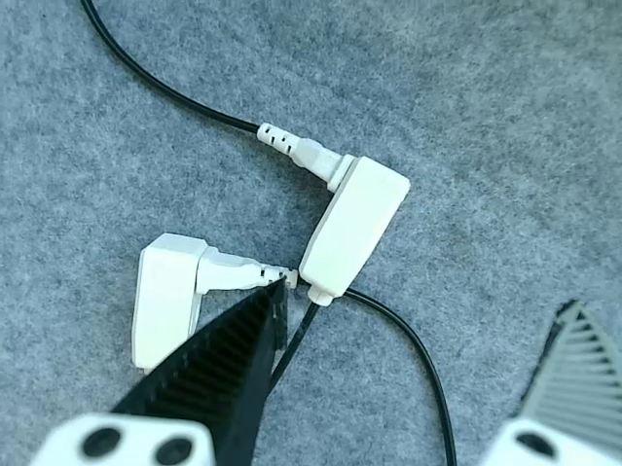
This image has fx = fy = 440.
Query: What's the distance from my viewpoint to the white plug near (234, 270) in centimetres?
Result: 16.3
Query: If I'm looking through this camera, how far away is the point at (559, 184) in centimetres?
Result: 16.6
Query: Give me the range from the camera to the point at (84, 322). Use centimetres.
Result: 19.4
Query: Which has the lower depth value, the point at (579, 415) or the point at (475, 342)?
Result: point at (579, 415)
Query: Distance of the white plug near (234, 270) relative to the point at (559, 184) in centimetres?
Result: 12.6
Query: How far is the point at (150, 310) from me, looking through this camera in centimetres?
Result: 16.0
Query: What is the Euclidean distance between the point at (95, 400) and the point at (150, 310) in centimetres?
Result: 7.3
